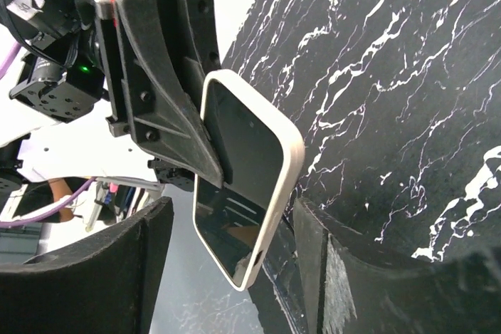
What distance along the pointing axis separates the jaws from the small white tag @ (x=20, y=6)? (Unit: centimeters) No need to be exact. Digits only.
14
Is the fingertip distance to the phone @ (x=257, y=140) shorter than 2 cm? (yes/no)
no
Do I correct left or right to get aligned with the small white tag @ (x=20, y=6)?
left
